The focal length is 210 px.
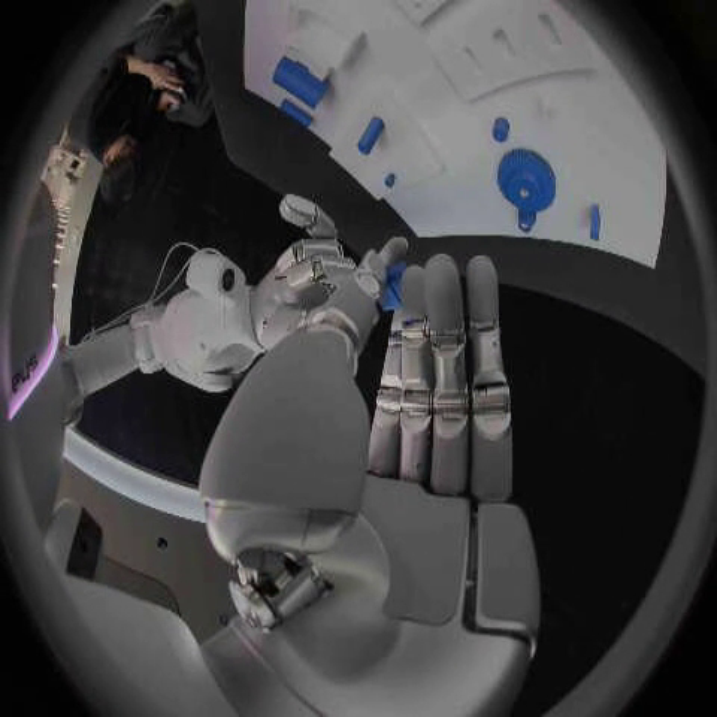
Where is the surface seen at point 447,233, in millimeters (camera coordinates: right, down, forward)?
(149, -174, 307)

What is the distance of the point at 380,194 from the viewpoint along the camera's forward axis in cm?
29.5

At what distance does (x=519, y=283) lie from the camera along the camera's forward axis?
0.290 m

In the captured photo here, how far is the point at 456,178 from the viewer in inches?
7.56

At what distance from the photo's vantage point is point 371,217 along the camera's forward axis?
16.62 inches

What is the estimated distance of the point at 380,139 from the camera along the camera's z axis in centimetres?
18.7

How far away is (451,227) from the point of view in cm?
28.6

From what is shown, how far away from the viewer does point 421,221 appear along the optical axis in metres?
0.323

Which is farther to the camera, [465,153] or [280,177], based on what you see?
[280,177]

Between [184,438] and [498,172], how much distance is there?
1674 mm

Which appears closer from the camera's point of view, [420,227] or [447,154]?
[447,154]

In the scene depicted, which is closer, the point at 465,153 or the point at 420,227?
the point at 465,153

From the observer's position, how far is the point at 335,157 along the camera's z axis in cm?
26.0

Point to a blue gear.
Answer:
[526, 179]

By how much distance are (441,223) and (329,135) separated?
8.27 inches

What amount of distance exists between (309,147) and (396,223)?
0.212 metres

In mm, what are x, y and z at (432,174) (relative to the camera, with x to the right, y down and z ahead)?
(86, -179, 196)

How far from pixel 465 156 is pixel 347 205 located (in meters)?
0.328
